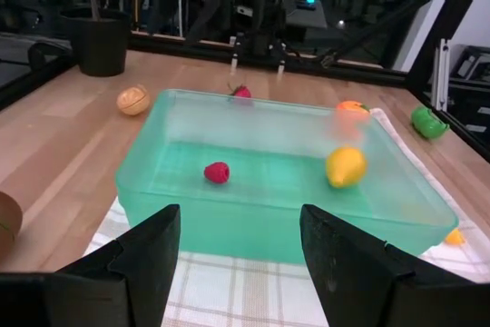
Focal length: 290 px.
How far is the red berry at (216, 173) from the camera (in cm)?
30.1
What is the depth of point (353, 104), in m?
0.421
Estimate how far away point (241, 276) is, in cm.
23.4
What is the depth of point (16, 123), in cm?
38.2
